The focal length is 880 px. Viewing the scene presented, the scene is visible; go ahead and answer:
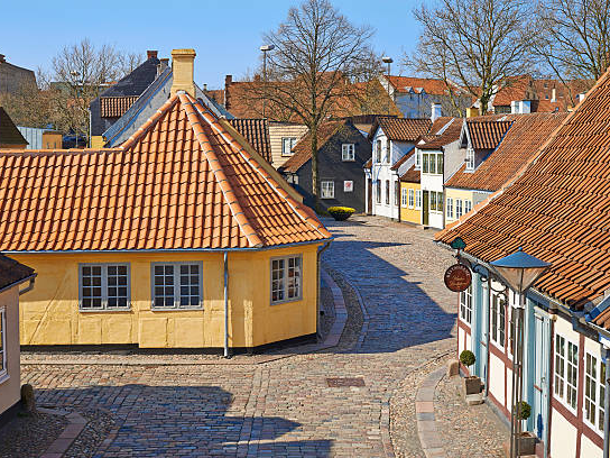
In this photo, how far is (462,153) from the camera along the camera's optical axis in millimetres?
43562

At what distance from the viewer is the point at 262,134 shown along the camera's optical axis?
37102 mm

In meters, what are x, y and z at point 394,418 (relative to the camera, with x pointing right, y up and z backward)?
(1.46, -3.10, -14.45)

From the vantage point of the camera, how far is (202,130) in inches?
812

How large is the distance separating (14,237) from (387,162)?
37458 mm

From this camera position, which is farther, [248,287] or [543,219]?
[248,287]

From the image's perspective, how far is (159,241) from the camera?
1817 cm

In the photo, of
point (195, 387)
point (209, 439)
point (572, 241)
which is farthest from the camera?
point (195, 387)

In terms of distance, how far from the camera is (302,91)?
55848mm

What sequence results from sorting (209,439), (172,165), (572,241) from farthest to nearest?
(172,165) > (209,439) > (572,241)

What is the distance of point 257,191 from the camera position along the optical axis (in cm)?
1995

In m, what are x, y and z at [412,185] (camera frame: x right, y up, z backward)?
(6.07, 2.45, -49.91)

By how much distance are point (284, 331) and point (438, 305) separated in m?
7.00

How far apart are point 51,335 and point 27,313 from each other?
2.19 feet

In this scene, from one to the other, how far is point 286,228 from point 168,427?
648cm

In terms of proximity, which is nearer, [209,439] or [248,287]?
[209,439]

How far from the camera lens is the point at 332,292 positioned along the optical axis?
87.6 feet

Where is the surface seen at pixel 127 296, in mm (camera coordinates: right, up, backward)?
(-3759, -1435, -18523)

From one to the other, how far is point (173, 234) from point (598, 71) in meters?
29.1

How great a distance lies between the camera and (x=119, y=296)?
18567 mm

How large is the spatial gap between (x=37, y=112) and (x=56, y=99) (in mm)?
6428

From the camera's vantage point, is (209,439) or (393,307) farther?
(393,307)

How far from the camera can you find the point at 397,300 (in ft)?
84.3
